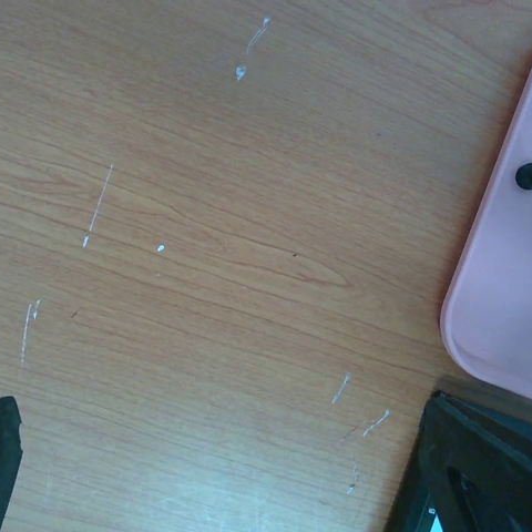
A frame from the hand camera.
[request] What's the along-axis gap between the gripper tips and the pink tray at (508, 316)? A rough figure will do.
[reply] Approximately 15 cm.
[request] Check whether the pink tray at (508, 316) lies right of the TCP. Answer yes or no.
[reply] Yes.
